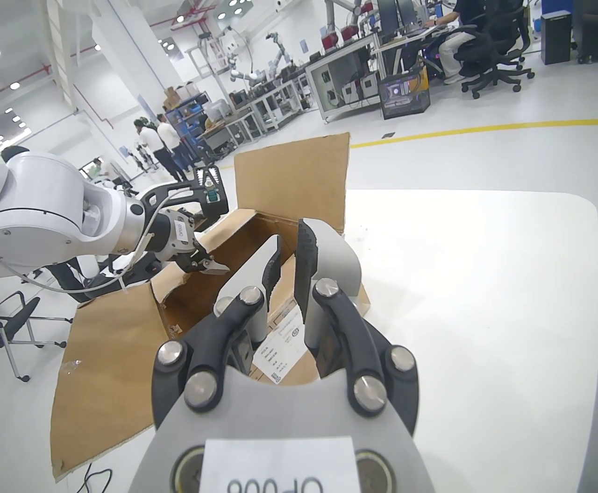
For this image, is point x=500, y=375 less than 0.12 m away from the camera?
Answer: No
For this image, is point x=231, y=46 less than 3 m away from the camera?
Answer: No
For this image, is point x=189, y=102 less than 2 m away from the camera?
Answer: No
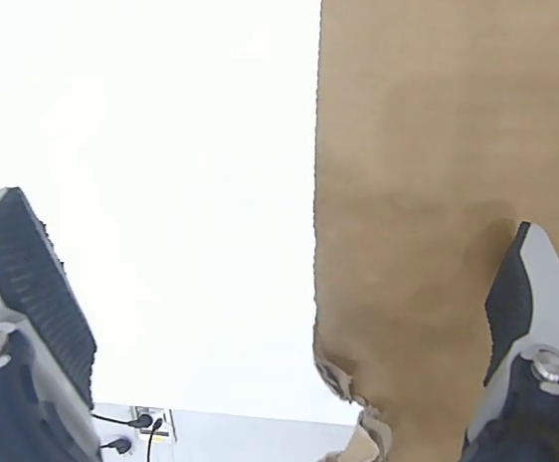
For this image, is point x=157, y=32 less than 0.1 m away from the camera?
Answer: No
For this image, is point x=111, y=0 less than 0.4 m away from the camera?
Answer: Yes
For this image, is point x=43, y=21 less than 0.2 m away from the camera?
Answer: No
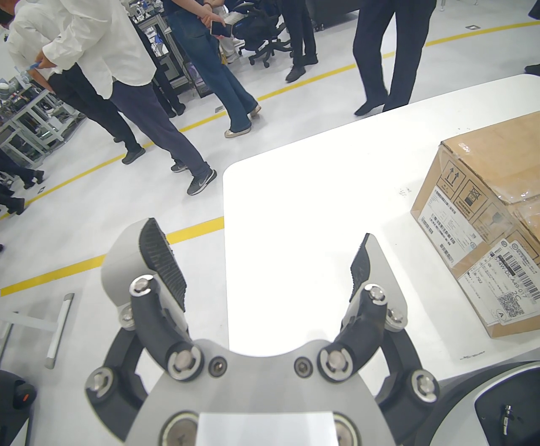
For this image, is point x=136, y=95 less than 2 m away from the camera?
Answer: Yes
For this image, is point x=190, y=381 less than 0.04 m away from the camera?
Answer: No
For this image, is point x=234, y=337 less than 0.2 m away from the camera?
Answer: No
